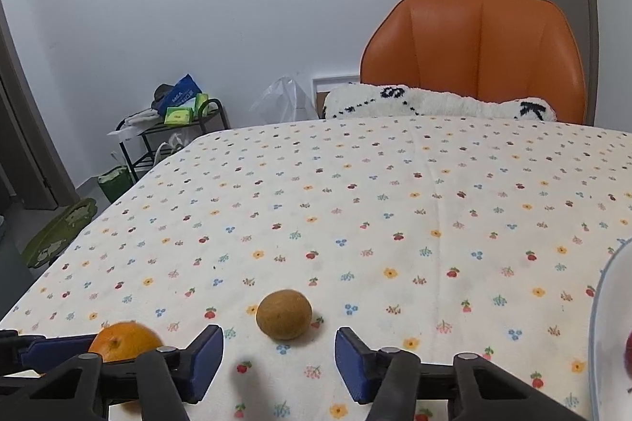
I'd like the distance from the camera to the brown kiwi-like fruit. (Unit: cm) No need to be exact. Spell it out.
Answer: seventeen centimetres
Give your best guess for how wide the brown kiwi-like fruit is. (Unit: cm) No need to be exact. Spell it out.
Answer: three centimetres
